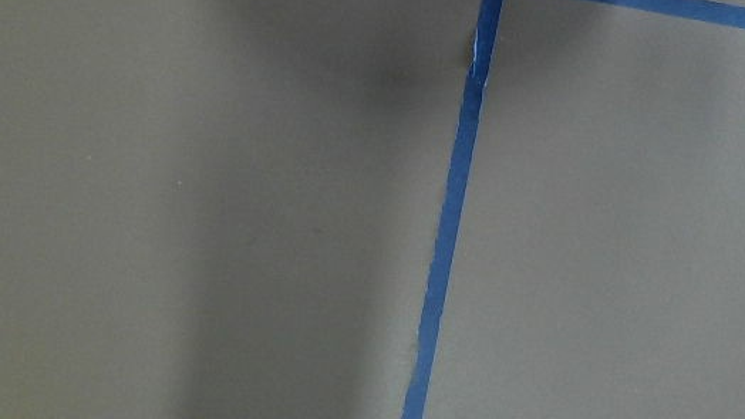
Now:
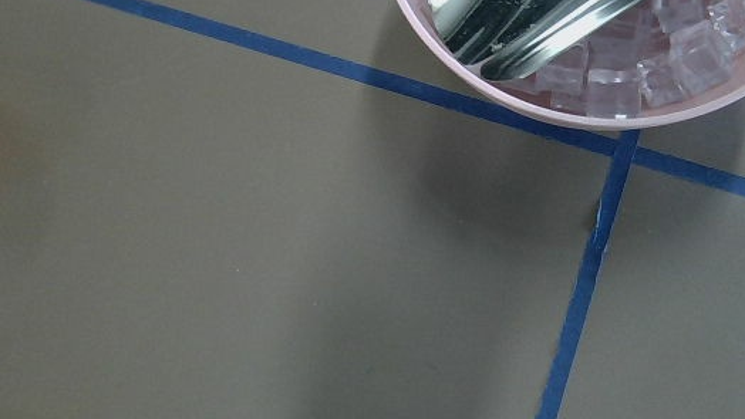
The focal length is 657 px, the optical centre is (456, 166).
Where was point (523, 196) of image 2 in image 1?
[392, 36]
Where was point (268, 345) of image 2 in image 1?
[136, 232]
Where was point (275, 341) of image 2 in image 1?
[143, 227]
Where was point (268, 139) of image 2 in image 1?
[95, 7]
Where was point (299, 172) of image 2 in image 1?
[137, 40]
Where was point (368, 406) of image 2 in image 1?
[255, 280]
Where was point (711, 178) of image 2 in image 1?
out of view
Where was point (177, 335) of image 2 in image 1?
[35, 235]
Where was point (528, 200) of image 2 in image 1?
[397, 41]
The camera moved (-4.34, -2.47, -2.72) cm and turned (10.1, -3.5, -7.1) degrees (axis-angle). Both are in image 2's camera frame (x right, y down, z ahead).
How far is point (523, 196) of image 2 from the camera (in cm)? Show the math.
Same point in image 1: (392, 36)
Lens distortion: small
Without the rotation = (392, 36) rotated by (-10.1, 3.5, 7.1) degrees = (442, 149)
Disparity in x = 442 - 523 = -81 px
Pixels from centre = 442 - 456 = -14 px
Depth = (focal length · move right - pixels from centre · move ahead) / disparity = (657 · (-4.34) - (-14) · (-2.72)) / (-81) = (-2851.38 - 38.08) / (-81) = -2889.46 / (-81) = 35.7 cm
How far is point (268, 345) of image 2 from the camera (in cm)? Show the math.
Same point in image 1: (136, 232)
Lens distortion: small
Without the rotation = (136, 232) rotated by (-10.1, 3.5, 7.1) degrees = (163, 310)
Disparity in x = 163 - 268 = -105 px
Pixels from centre = 163 - 456 = -293 px
Depth = (focal length · move right - pixels from centre · move ahead) / disparity = (657 · (-4.34) - (-293) · (-2.72)) / (-105) = (-2851.38 - 796.96) / (-105) = -3648.34 / (-105) = 34.7 cm
